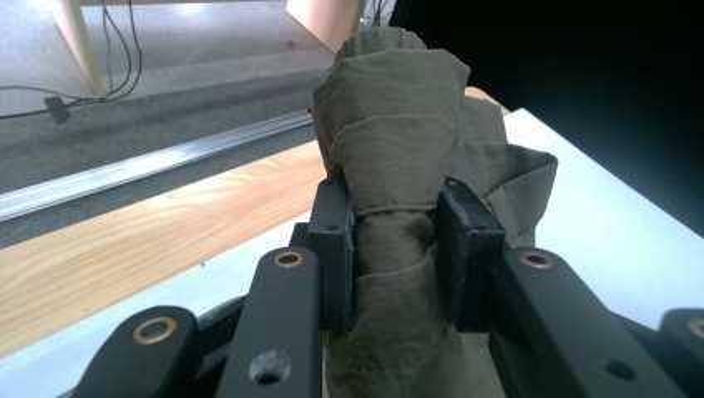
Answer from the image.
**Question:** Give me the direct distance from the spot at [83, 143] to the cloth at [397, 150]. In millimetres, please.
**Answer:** 1418mm

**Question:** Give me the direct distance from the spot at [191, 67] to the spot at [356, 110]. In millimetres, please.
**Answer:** 1731mm

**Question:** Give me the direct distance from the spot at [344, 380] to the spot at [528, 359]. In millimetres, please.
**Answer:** 47mm

